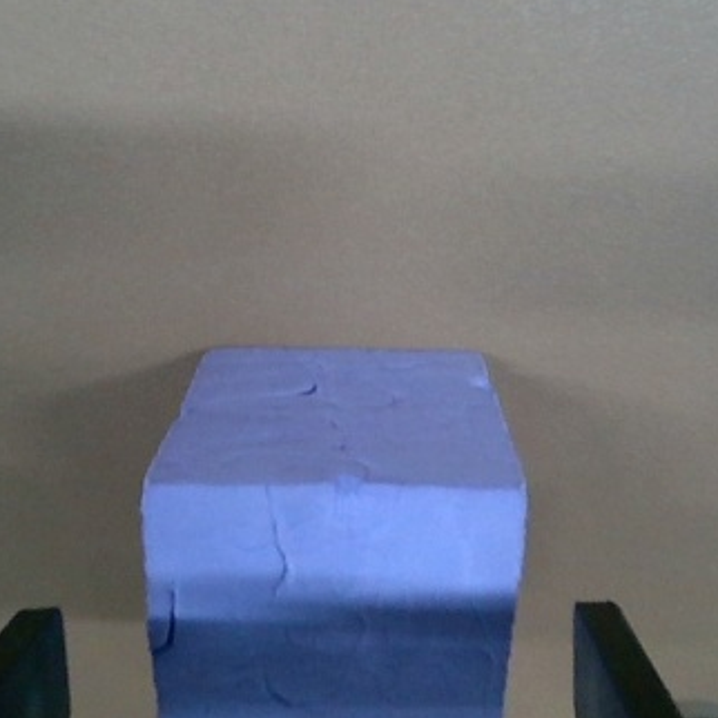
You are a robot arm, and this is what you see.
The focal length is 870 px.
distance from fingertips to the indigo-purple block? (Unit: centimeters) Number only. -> 4.8
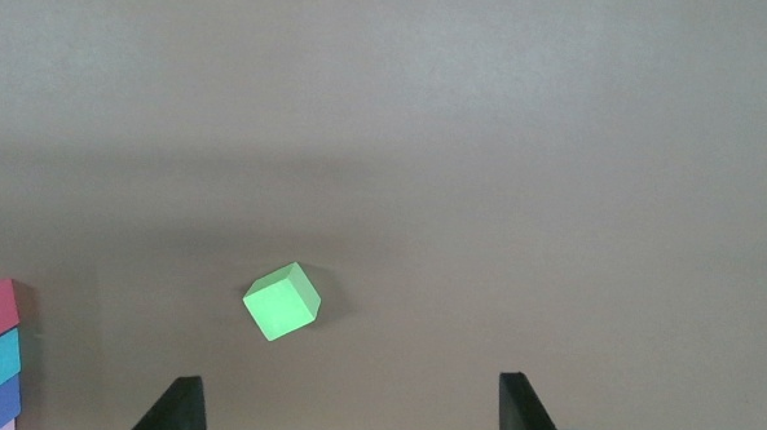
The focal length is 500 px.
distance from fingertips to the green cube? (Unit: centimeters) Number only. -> 41.4
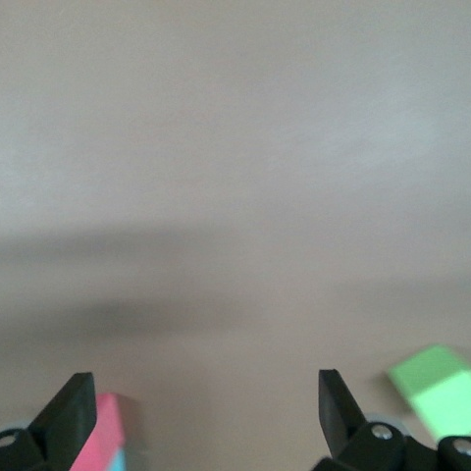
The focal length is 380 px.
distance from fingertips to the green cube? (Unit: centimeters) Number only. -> 29.3
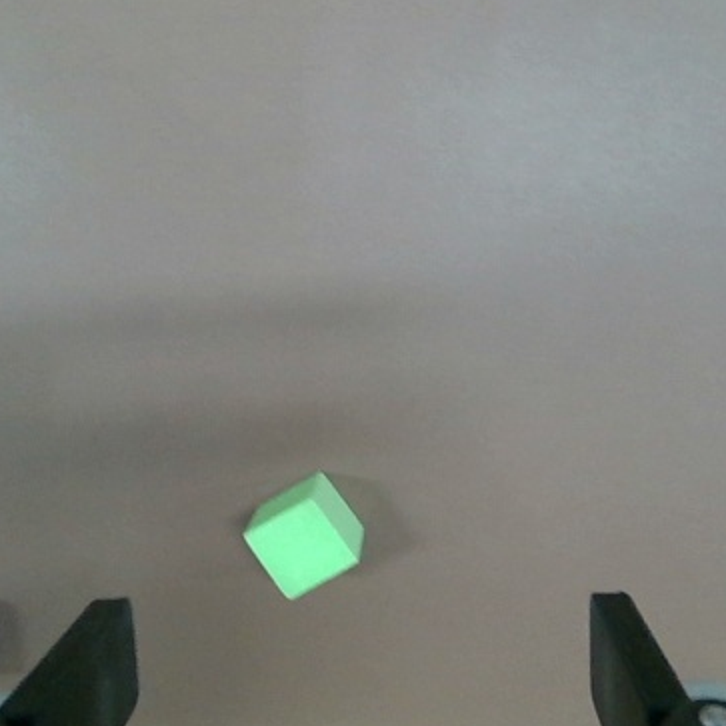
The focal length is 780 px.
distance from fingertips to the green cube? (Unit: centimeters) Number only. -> 41.0
